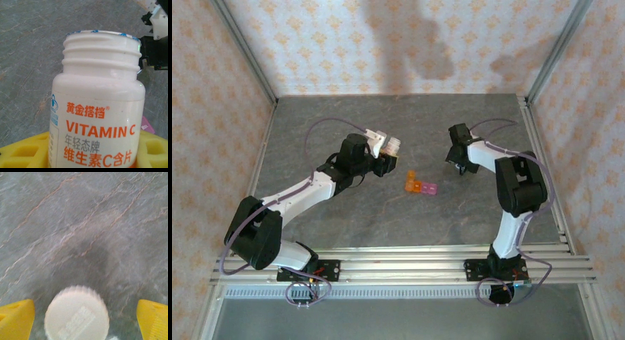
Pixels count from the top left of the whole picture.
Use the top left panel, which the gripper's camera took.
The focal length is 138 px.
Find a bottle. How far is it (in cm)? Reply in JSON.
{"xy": [98, 105], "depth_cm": 5.0}
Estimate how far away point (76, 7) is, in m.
0.455
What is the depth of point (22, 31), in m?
0.342
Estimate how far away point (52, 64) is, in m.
0.312
